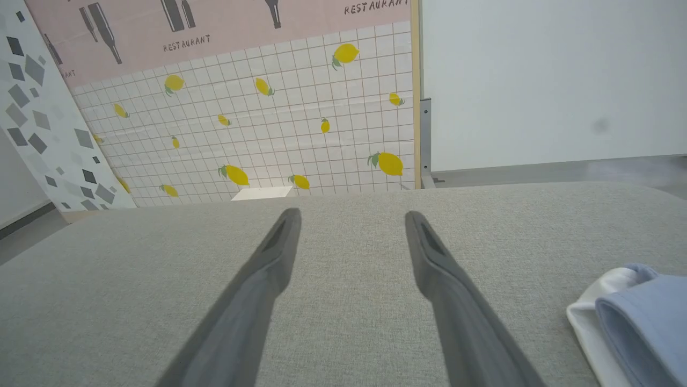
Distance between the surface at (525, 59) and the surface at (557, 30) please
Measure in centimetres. 11.7 centimetres
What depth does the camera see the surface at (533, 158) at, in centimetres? 101.6 centimetres
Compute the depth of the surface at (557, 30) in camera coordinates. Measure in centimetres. 81.3 centimetres
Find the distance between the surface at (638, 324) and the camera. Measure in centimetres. 13.4 centimetres
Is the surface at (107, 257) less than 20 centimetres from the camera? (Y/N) N
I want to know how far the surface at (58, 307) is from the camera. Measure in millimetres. 287 millimetres
